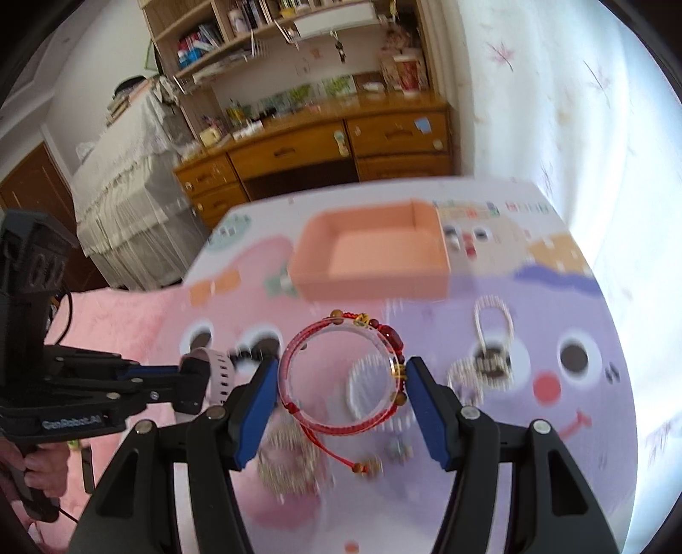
From where the picture was taken, the spot at pixel (x=540, y=339) is about 8.3 inches away.
Seen from the camera, of the spot at pixel (x=429, y=358) and the spot at pixel (x=432, y=237) the further one is the spot at pixel (x=432, y=237).
Comparing the spot at pixel (x=474, y=158) with the spot at pixel (x=518, y=238), the object at greater depth is the spot at pixel (x=474, y=158).
Checking the spot at pixel (x=270, y=106) against the spot at pixel (x=498, y=114), the one with less depth is the spot at pixel (x=498, y=114).
